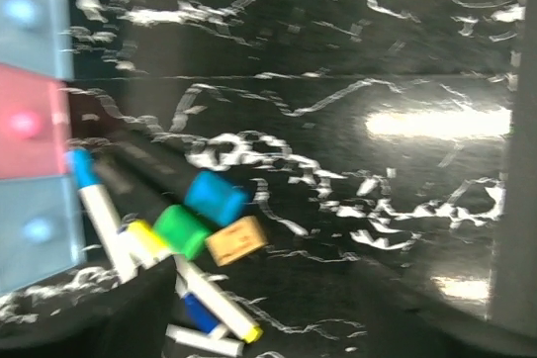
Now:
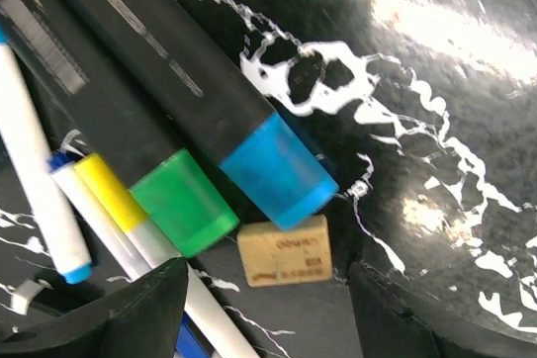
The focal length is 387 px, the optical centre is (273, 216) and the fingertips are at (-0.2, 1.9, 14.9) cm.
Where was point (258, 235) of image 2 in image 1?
[215, 234]
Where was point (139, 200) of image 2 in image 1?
[157, 234]
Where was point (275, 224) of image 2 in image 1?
[221, 225]
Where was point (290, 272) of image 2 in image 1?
[236, 249]
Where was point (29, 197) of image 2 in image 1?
[110, 253]
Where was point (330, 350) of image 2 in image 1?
[288, 303]
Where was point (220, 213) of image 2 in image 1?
[196, 229]
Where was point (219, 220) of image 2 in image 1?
[196, 232]
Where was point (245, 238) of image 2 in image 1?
[210, 238]
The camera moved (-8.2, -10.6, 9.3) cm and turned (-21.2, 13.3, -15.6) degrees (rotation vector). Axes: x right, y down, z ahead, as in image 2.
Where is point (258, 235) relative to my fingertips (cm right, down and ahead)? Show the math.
Same point in image 1: (215, 234)
Lens distortion: small
Without the rotation = (215, 234) rotated by (21.2, -13.3, 15.6) degrees = (129, 51)
Shift in y = 51 − 235 = -184 px
Pixels from centre = 51 − 216 = -165 px
Depth = (focal length × move down − pixels from centre × move ahead) / shift = (387 × (-10.6) − (-165) × 9.3) / (-184) = (-4102.2 − (-1534.5)) / (-184) = -2567.7 / (-184) = 14.0 cm
Right of the camera = (x − centre x) × depth / focal length = (258 − 273) × 14.0 / 387 = -0.5 cm
Down from the camera = (y − centre y) × depth / focal length = (235 − 216) × 14.0 / 387 = 0.7 cm
From the fingertips = (right, down, depth) − fingertips = (-0.5, 0.7, 14.0) − (-0.2, 1.9, 14.9) = (-0.3, -1.2, -0.9) cm
Between the fingers? maybe
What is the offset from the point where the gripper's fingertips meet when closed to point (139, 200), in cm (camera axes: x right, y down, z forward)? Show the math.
Same point in image 1: (157, 234)
Lens distortion: small
Without the rotation = (157, 234) rotated by (21.2, -13.3, 15.6) degrees = (58, 28)
Shift in y = 28 − 200 = -172 px
Pixels from centre = 28 − 216 = -188 px
Depth = (focal length × move down − pixels from centre × move ahead) / shift = (387 × (-10.6) − (-188) × 9.3) / (-172) = (-4102.2 − (-1748.4)) / (-172) = -2353.8 / (-172) = 13.7 cm
Right of the camera = (x − centre x) × depth / focal length = (139 − 273) × 13.7 / 387 = -4.7 cm
Down from the camera = (y − centre y) × depth / focal length = (200 − 216) × 13.7 / 387 = -0.6 cm
From the fingertips = (right, down, depth) − fingertips = (-4.7, -0.6, 13.7) − (-0.2, 1.9, 14.9) = (-4.5, -2.5, -1.2) cm
Between the fingers? no
